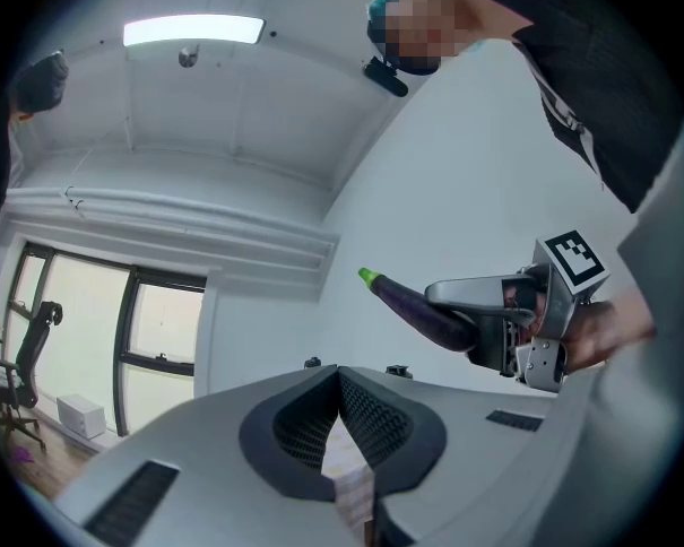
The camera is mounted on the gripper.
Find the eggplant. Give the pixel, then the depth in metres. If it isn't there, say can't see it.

x=414, y=310, 0.17 m

